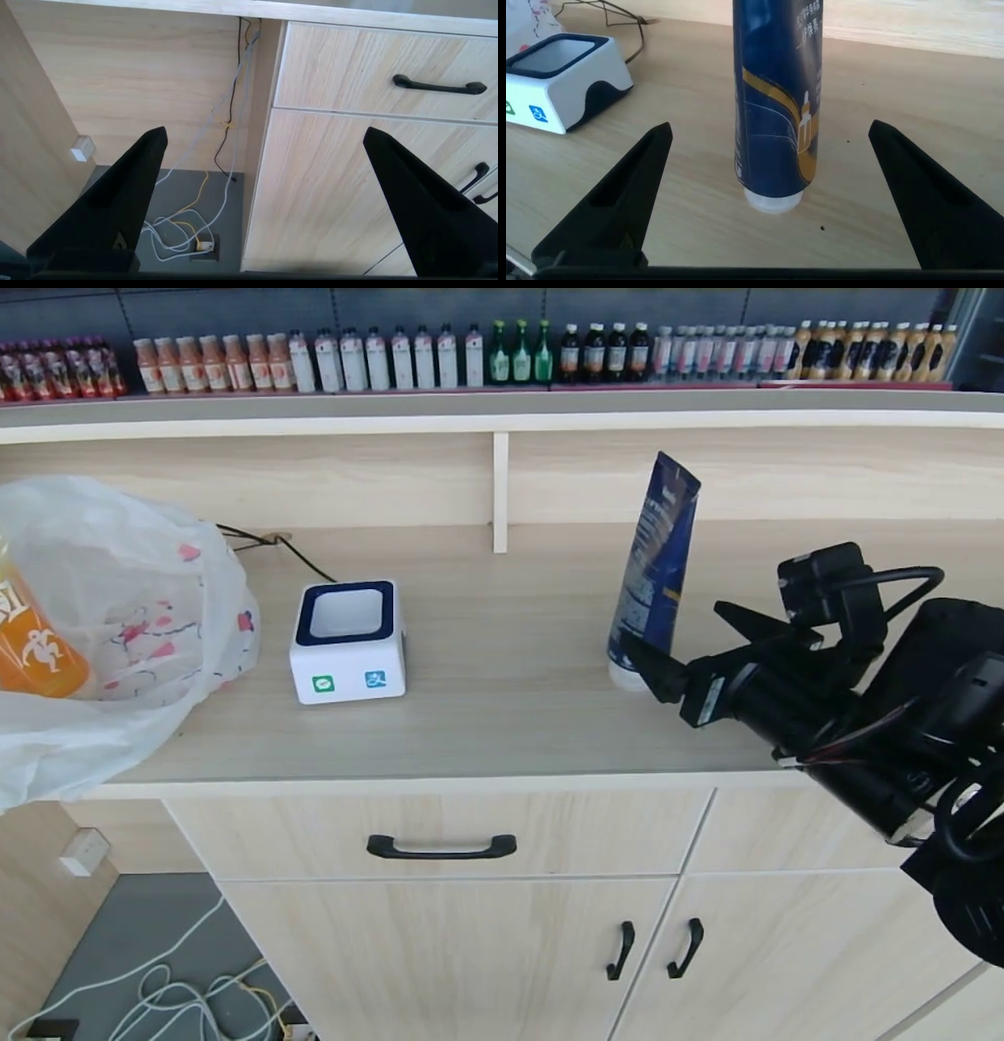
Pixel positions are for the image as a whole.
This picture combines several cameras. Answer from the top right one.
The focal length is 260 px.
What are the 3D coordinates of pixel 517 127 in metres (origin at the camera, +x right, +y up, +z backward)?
(-0.254, 0.014, -0.270)

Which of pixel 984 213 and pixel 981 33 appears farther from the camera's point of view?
pixel 981 33

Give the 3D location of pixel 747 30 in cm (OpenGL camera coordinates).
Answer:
(-0.2, 4.2, -9.7)

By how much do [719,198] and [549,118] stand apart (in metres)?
0.199

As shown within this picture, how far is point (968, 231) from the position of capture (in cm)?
6.7

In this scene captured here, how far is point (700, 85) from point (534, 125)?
0.598 feet

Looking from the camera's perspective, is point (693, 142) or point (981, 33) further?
point (981, 33)

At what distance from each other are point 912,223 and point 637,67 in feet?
1.301

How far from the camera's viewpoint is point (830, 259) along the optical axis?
0.502 feet

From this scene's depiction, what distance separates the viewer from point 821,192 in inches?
7.54

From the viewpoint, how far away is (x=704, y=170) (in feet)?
0.698

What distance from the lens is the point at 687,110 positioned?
11.14 inches

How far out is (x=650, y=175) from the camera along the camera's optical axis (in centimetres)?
9.5

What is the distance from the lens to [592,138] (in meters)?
0.251

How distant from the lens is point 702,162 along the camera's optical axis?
0.724ft

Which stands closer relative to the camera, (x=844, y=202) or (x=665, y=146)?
(x=665, y=146)

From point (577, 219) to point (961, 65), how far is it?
0.441 m
